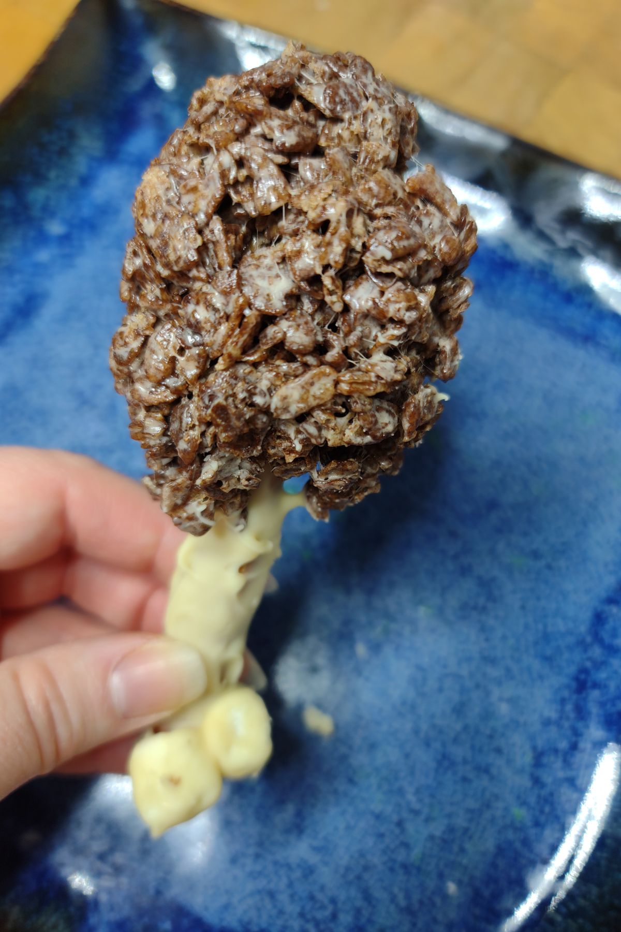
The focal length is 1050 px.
How much farther away does the rounded white chocolate knob @ 173,777 sit than the turkey leg shaped treat @ 273,358 (m)? Answer in a sentence.
The rounded white chocolate knob @ 173,777 is more remote from the camera than the turkey leg shaped treat @ 273,358 by 0.043 meters.
So how far away from us is the point at 61,700 in this picture (m)? Answer in a sentence.
Relative to the camera, the point at 61,700 sits at a depth of 0.190 meters.
the depth at the point at 227,594 (m)? Answer in a sentence.
The point at 227,594 has a depth from the camera of 0.199 meters.
camera to the point at 105,133 distance pls
(Unit: m) Answer in a sentence.
Relative to the camera, the point at 105,133 sits at a depth of 0.266 meters.
Where along the depth axis is the point at 138,668, counting from the camera (m)? Answer in a sentence.
By my estimate, the point at 138,668 is 0.195 meters from the camera.
How far apart, point to point, are the turkey leg shaped treat @ 273,358 and the rounded white chocolate knob @ 173,777 (m)? Answer in a sentence.
The straight-line distance between the turkey leg shaped treat @ 273,358 and the rounded white chocolate knob @ 173,777 is 0.088 meters.
